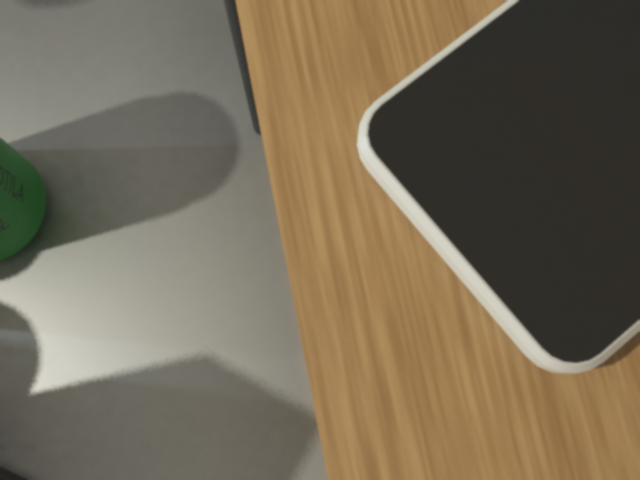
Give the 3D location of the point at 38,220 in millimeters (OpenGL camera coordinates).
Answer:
(-164, 11, -422)

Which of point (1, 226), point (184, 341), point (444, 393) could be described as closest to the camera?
point (444, 393)

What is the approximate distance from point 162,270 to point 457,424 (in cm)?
29.9

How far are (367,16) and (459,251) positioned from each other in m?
0.063

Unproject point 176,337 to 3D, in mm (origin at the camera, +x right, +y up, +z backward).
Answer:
(-83, -56, -419)

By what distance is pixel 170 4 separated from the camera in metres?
0.465

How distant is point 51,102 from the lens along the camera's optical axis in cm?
45.0

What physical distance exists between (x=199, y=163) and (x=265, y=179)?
0.137 ft

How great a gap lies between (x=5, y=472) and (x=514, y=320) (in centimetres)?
34.1

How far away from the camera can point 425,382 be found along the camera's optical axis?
15.7 centimetres

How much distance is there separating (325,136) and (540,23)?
0.056 metres

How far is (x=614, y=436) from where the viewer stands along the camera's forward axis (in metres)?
0.155

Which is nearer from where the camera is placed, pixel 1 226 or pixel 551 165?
pixel 551 165

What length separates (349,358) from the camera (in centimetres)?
15.8

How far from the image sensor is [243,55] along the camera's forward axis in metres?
0.343

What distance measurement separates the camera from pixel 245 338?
1.374ft

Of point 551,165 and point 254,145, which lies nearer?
point 551,165

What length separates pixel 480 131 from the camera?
0.161 m

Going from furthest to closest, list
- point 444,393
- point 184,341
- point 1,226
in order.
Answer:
point 184,341 > point 1,226 > point 444,393

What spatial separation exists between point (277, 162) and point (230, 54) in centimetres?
31.0

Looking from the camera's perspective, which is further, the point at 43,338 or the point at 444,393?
the point at 43,338

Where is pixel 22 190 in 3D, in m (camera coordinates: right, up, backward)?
(-0.162, 0.027, -0.396)

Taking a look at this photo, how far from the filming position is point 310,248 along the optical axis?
163 mm
